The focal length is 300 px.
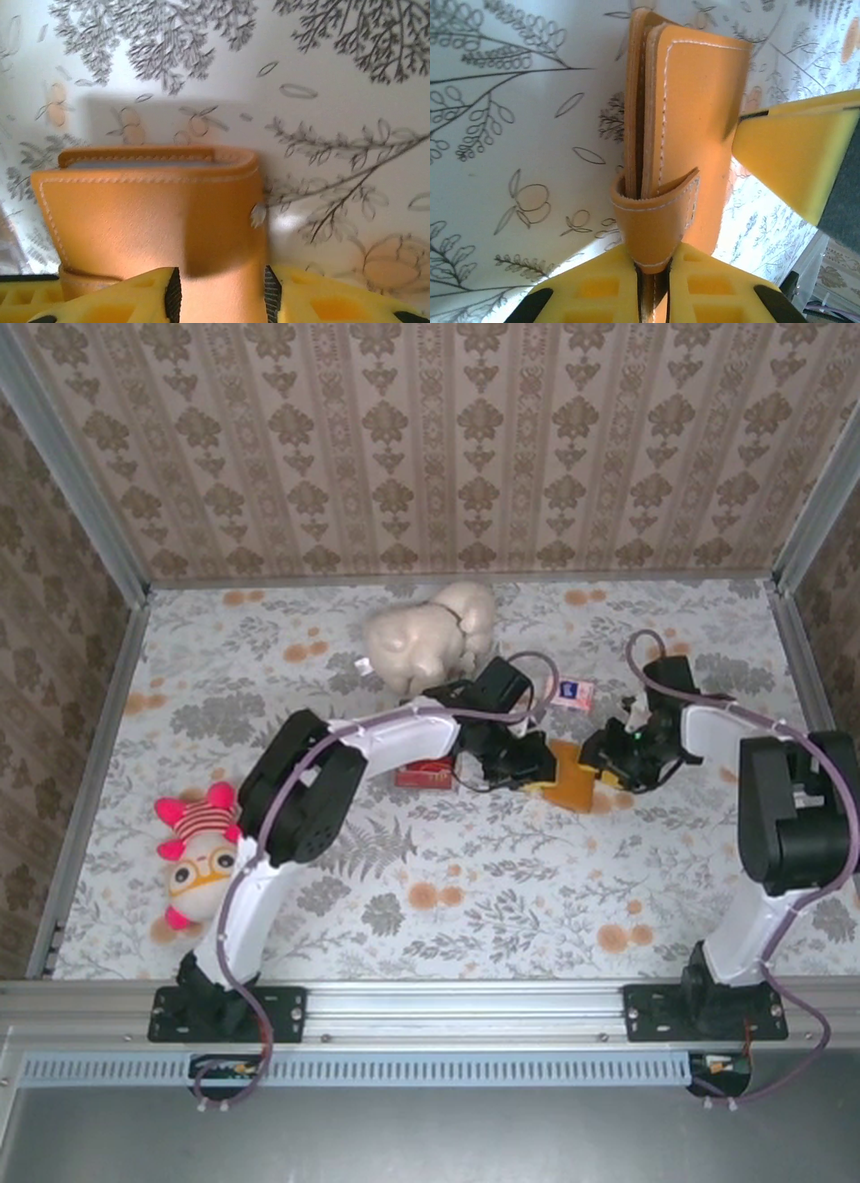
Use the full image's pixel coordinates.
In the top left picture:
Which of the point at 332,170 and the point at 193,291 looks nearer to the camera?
the point at 332,170

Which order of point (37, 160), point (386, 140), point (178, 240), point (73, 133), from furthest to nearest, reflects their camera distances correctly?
point (37, 160) > point (73, 133) > point (178, 240) > point (386, 140)

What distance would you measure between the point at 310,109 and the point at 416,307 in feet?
0.194

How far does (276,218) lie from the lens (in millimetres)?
92

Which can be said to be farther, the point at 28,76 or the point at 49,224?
the point at 28,76

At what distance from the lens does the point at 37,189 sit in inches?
4.10

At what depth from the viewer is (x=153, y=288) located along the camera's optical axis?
0.245 feet

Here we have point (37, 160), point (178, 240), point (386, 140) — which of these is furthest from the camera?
point (37, 160)

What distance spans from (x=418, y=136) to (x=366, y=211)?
0.88 inches

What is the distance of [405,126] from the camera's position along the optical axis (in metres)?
0.065

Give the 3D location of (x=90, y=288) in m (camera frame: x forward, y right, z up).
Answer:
(0.110, -0.046, -0.046)

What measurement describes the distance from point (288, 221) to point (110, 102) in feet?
0.249

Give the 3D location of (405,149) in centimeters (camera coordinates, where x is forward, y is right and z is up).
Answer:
(6.6, 4.2, 0.3)

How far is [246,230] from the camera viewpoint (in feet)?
0.287

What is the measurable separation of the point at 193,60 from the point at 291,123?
33 millimetres

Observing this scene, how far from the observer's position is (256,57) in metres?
0.077

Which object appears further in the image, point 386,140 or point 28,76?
point 28,76

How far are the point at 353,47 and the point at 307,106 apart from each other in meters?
0.017

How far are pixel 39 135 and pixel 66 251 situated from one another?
0.068 metres

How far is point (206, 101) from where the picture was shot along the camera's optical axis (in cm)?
9.0

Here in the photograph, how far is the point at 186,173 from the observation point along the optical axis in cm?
8.3

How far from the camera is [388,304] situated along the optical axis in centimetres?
6.4

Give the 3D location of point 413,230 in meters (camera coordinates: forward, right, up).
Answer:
(0.072, 0.048, -0.016)
